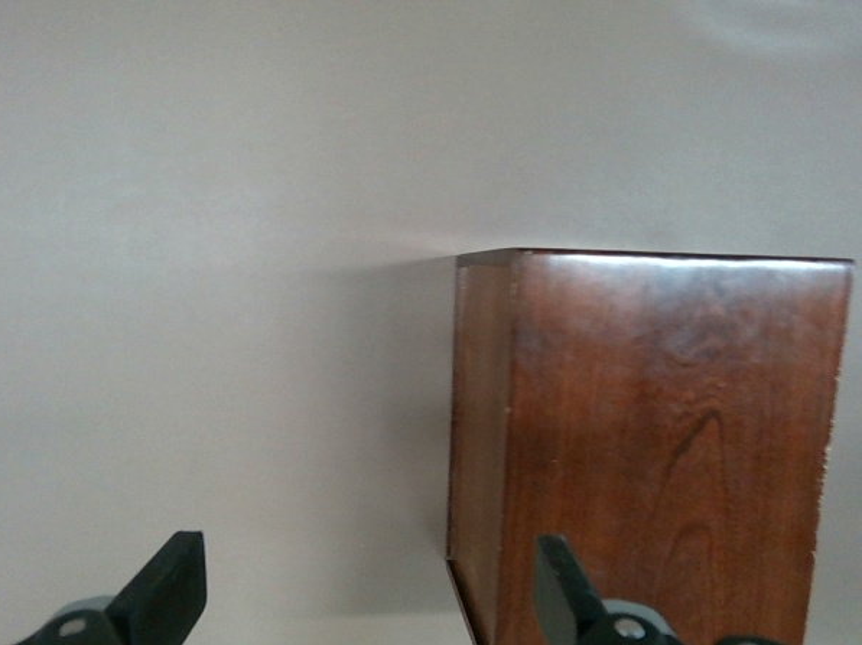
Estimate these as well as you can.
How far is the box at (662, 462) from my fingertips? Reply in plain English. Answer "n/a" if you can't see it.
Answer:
The fingertips are 32.4 centimetres from the box at (662, 462).
